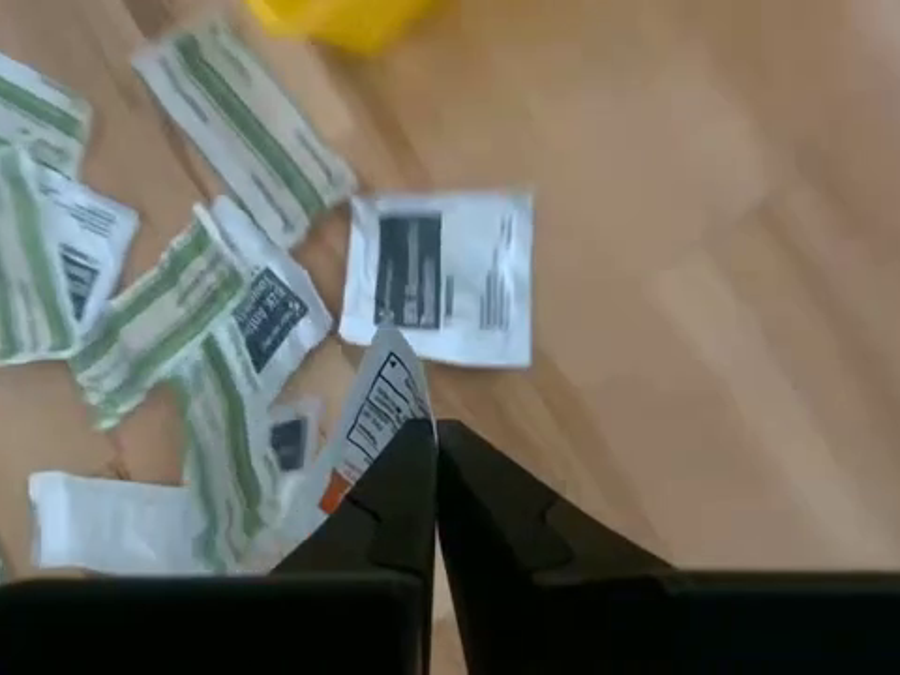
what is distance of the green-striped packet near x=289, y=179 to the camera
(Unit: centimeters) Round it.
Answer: Looks like 19 centimeters.
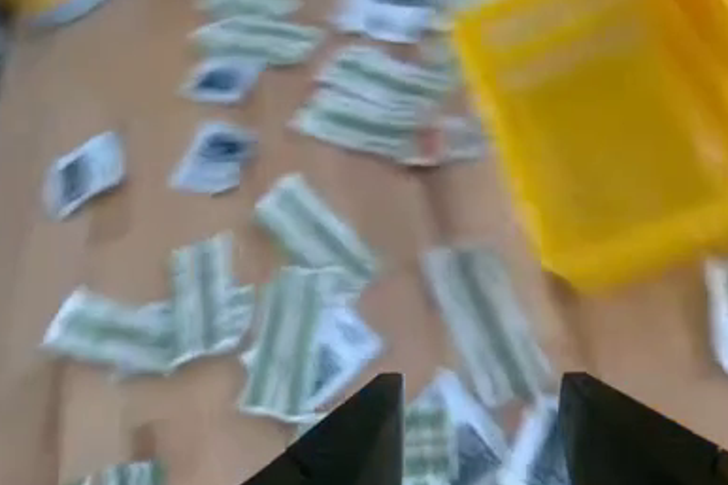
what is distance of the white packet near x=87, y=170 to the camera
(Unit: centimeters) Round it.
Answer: Looks like 41 centimeters.
